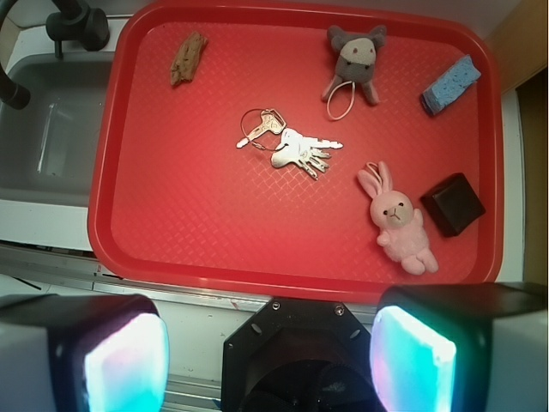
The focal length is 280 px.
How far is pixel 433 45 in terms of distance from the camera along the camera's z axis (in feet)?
0.980

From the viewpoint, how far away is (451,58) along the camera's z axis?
296mm

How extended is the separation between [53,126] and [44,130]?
0.012 m

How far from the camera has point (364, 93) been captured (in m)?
0.288

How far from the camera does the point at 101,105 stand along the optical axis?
1.040ft

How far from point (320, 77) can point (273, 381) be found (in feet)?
0.945

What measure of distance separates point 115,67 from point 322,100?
0.746ft

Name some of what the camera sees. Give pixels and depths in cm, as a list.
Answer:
- tray (206, 224): 28.9 cm
- sponge (451, 85): 27.1 cm
- grey plush toy (352, 57): 26.2 cm

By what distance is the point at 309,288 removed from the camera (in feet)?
0.879

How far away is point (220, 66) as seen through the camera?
305mm

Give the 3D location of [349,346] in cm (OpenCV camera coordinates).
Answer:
(8.0, 12.3, 25.2)

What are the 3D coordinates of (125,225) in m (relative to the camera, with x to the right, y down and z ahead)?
(-0.141, 0.016, 0.291)

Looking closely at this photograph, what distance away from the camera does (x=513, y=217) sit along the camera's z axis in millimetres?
281

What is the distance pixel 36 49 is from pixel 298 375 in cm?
46.7

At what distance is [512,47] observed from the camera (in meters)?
0.252
